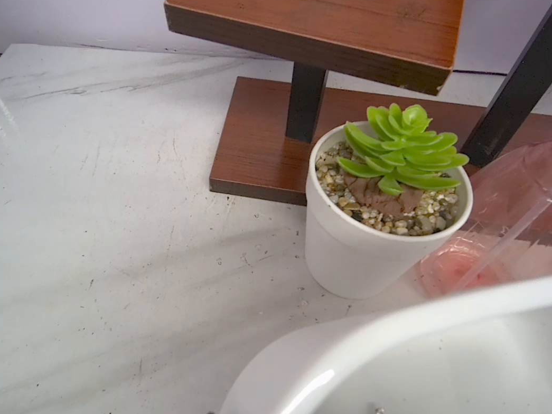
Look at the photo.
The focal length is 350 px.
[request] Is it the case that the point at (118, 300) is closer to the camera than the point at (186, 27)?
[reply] No.
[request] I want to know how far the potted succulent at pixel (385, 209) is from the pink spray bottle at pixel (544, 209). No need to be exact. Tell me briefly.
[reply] 8 cm or so.
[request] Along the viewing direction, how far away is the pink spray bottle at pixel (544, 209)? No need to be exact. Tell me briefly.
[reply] Around 21 cm.
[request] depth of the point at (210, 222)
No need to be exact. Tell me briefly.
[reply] About 30 cm from the camera.
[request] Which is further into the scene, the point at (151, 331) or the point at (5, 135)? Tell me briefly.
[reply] My answer is the point at (5, 135).
